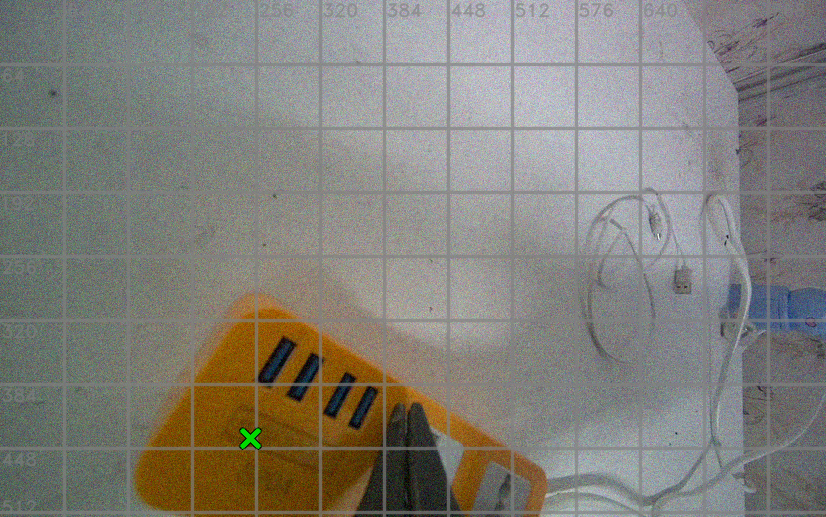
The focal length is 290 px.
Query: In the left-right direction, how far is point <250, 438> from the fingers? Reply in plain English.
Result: Compared with the fingertips, point <250, 438> sits off to the side by 3.8 centimetres left.
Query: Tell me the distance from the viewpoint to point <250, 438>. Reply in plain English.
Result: The picture puts point <250, 438> at a depth of 6.8 centimetres.
